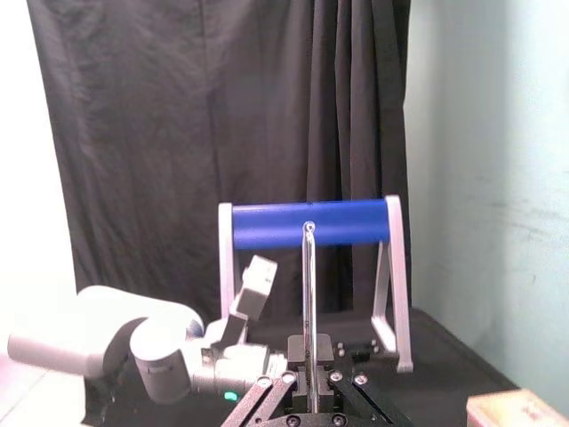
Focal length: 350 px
Point x=171, y=286 or point x=344, y=366: which one is farther away from the camera? Tell me briefly. -> Farther: point x=171, y=286
Identify the one closer to the camera: point x=243, y=131 or point x=387, y=169. Tell me briefly. -> Closer: point x=387, y=169
Estimate the camera's range to point x=535, y=22. Tell me briefly. -> Approximately 74.2 cm.
Point x=237, y=299 is how far from the camera? Tell me briefly. -> Depth: 31.6 cm.
What depth would a depth sensor at the camera report for point x=498, y=380? Tell me briefly. -> 52.6 cm from the camera.
Q: distance between point x=237, y=299 and point x=387, y=169? Tell me briefly. -> 68.4 cm or so.
